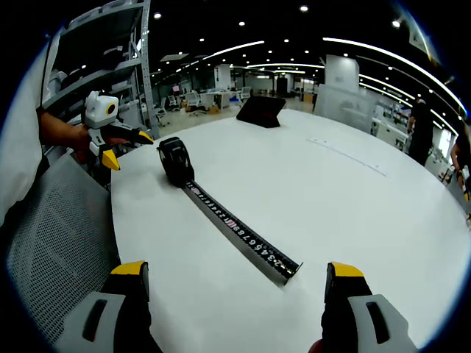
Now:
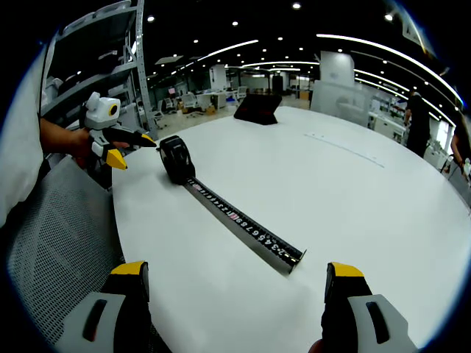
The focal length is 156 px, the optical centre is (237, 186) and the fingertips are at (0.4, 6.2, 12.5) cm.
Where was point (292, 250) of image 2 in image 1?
[288, 262]
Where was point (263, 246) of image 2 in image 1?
[260, 257]
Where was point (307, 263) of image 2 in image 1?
[303, 275]
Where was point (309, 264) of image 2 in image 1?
[305, 275]
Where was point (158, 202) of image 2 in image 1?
[156, 203]
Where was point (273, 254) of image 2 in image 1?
[269, 266]
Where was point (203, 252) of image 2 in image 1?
[199, 258]
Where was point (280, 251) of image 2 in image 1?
[276, 262]
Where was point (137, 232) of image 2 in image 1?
[134, 233]
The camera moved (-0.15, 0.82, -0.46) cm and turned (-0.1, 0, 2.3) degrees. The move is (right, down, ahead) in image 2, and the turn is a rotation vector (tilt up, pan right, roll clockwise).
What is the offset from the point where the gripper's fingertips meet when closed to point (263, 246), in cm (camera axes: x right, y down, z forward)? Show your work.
Match in image 1: (260, 257)
Lens distortion: small
With the camera's turn undone = (260, 257) rotated by (0.1, 0, -2.3) degrees = (263, 256)
Disparity in y = 256 - 246 = 10 px
Pixels from centre = 256 - 186 = 70 px
Depth = (focal length * move down - pixels from centre * move ahead) / disparity = (156 * 0.82 - 70 * (-0.46)) / 10 = (127.92 - (-32.2)) / 10 = 160.12 / 10 = 16.0 cm
Right of the camera ≈ 2.9 cm
Down from the camera ≈ 6.5 cm
From the fingertips = (right, down, depth) - fingertips = (2.9, 6.5, 16.0) - (0.4, 6.2, 12.5) = (2.5, 0.3, 3.5) cm
Would closing now pinch that exact spot? no
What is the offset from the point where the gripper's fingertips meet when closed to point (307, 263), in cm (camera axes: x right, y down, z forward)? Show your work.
Match in image 1: (303, 275)
Lens distortion: too large to triangulate
Depth by eye ≈ 14.8 cm
Right of the camera ≈ 7.9 cm
Down from the camera ≈ 8.7 cm
From the fingertips = (right, down, depth) - fingertips = (7.9, 8.7, 14.8) - (0.4, 6.2, 12.5) = (7.5, 2.5, 2.3) cm
Would closing now pinch that exact spot? no
